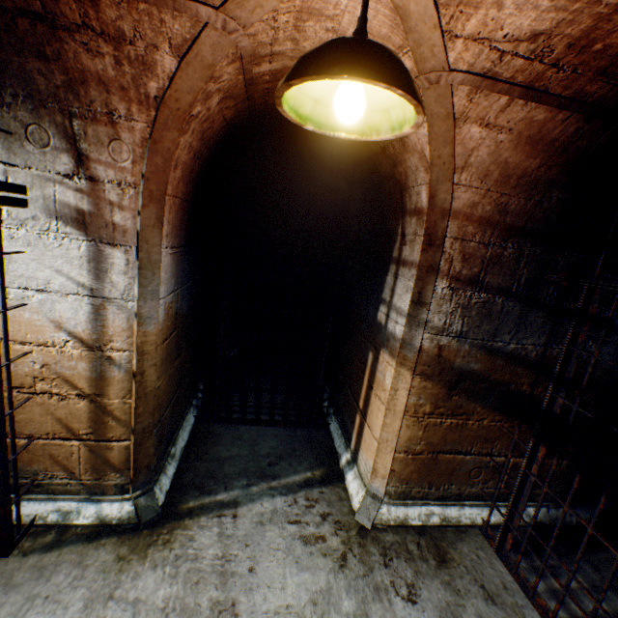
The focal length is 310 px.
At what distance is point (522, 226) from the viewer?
6.74 feet

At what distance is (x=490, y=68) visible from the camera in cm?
139

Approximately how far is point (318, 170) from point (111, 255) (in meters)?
2.96

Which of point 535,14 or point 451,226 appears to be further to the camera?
point 451,226

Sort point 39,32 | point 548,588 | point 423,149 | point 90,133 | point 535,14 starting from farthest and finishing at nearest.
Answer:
point 548,588 → point 423,149 → point 90,133 → point 39,32 → point 535,14

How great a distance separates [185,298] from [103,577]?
1.91 m

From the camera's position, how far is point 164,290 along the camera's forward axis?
2088 millimetres

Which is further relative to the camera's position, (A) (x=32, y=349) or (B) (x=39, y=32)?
(A) (x=32, y=349)

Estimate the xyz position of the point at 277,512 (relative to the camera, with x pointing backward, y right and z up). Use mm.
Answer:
(-2453, -249, -1614)

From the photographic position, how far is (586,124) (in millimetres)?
1614

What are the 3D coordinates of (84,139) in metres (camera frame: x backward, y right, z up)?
(-1.61, -1.17, 0.89)

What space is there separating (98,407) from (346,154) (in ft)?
9.32

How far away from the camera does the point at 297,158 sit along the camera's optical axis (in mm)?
3887

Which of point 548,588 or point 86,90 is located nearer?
point 86,90

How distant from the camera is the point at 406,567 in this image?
2.18m

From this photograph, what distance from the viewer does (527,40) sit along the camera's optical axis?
1.26m

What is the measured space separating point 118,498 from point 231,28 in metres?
2.86

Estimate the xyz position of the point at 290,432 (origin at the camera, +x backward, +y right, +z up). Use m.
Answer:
(-3.48, -0.21, -1.39)

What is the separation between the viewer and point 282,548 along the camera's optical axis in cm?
217

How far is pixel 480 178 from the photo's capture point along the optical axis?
1.86 metres

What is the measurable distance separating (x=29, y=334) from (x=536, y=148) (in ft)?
10.3

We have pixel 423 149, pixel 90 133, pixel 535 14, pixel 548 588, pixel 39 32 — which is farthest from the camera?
pixel 548 588

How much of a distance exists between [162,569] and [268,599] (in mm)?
689
